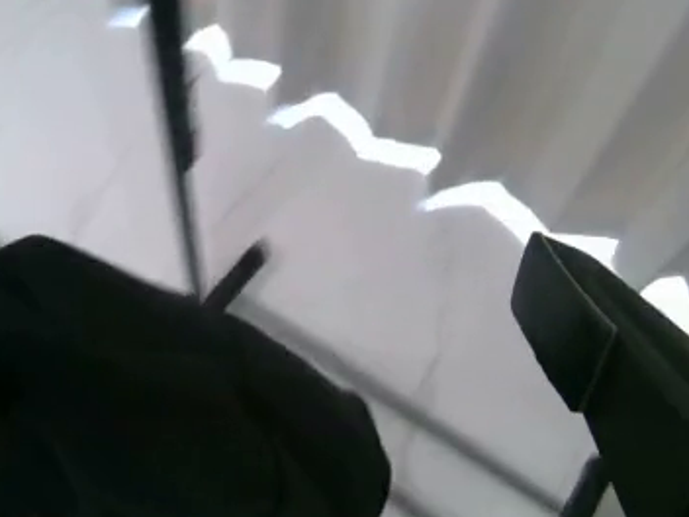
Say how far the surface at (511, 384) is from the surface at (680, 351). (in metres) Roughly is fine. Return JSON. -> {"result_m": 1.1}
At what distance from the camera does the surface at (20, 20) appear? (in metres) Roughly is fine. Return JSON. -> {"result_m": 1.6}
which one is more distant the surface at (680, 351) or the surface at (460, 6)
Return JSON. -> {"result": "surface at (460, 6)"}
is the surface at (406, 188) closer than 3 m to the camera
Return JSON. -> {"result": true}
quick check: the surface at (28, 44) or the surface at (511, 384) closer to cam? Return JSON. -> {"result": "surface at (511, 384)"}
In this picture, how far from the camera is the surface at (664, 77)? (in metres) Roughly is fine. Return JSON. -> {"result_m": 1.1}
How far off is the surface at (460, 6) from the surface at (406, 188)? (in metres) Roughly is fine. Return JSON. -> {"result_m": 0.4}
